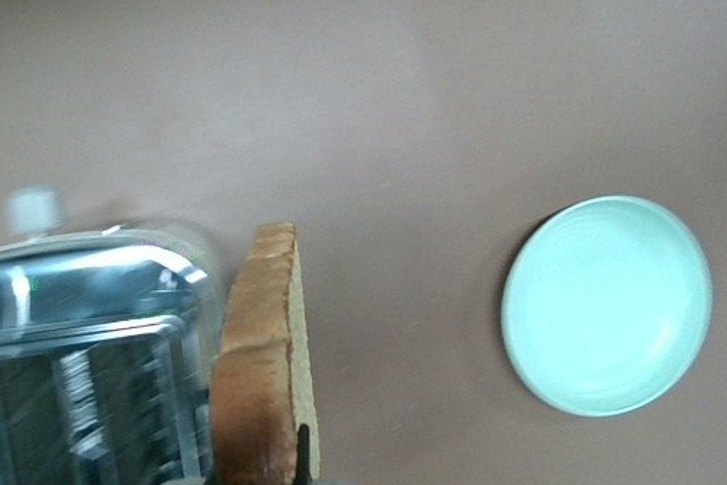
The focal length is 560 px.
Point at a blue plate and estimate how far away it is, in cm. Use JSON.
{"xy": [607, 298], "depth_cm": 51.9}
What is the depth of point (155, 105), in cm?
46.5
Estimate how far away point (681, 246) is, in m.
0.51
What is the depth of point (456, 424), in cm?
51.5
